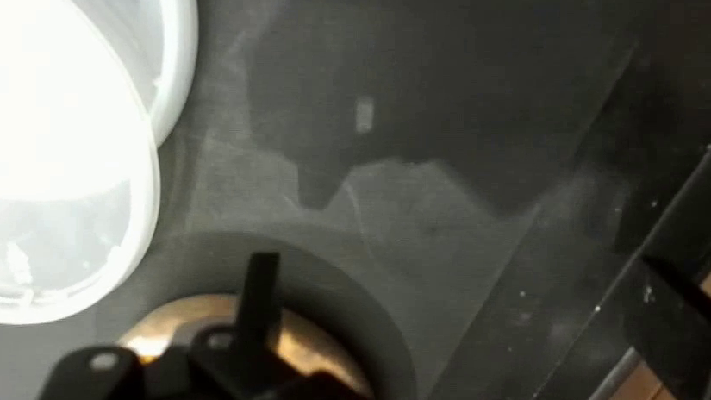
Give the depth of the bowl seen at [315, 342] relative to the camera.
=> Around 20.7 cm.
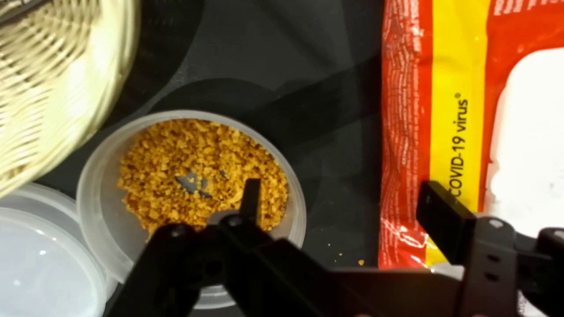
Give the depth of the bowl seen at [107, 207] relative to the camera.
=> Around 18.4 cm.
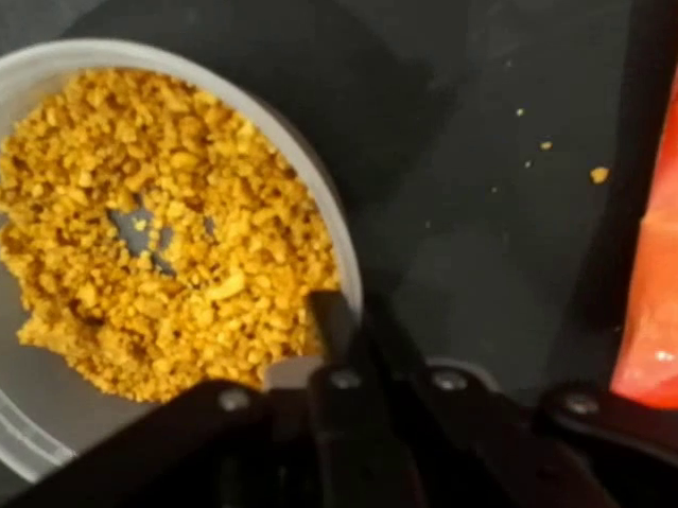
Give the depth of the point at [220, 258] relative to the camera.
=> Around 19.8 cm.
